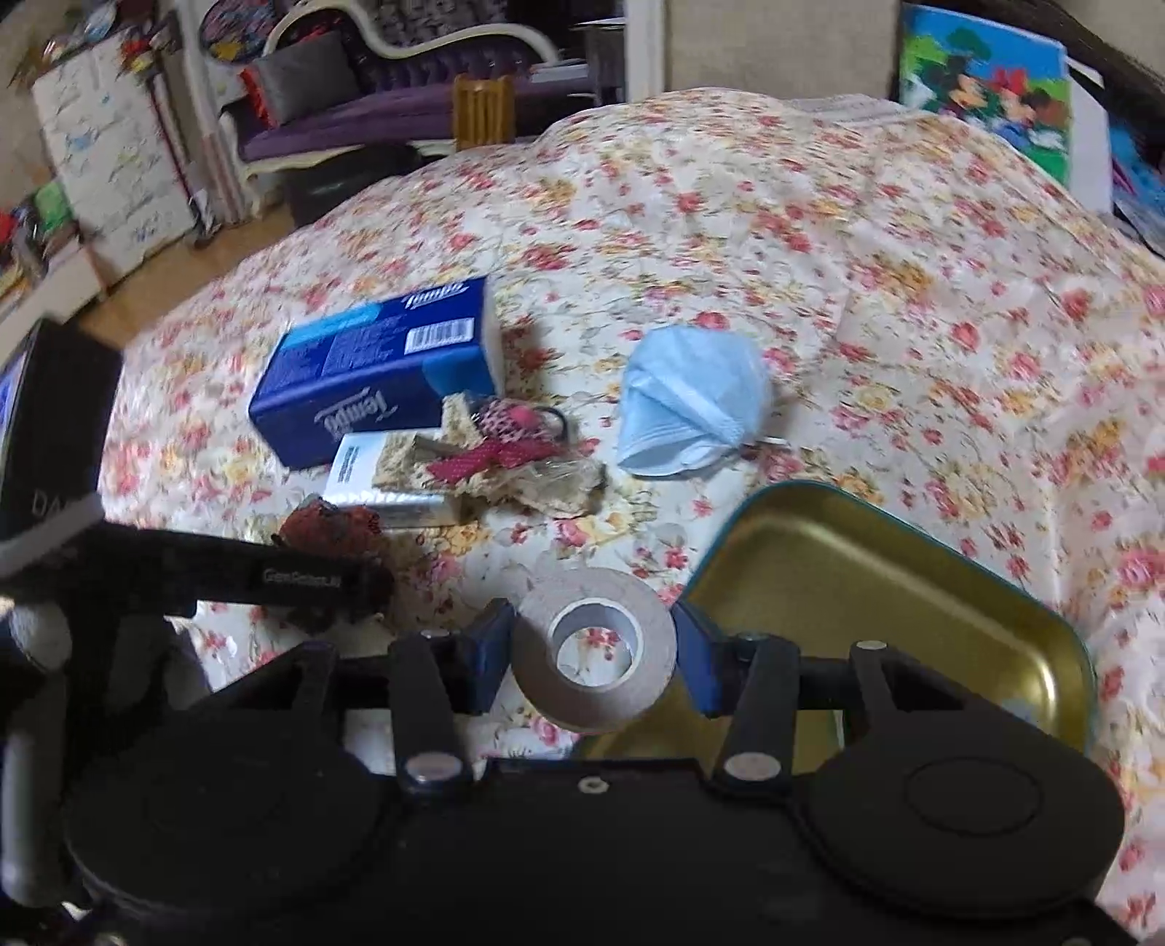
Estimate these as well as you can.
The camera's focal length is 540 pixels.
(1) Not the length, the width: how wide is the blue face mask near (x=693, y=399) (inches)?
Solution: The blue face mask near (x=693, y=399): about 3.0 in.
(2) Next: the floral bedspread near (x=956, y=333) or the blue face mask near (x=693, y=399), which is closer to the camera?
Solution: The closer one is the blue face mask.
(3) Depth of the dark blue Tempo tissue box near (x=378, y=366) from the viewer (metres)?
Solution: About 0.281 m.
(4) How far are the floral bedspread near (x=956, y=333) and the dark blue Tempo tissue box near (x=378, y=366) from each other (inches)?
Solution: ~16.5 in
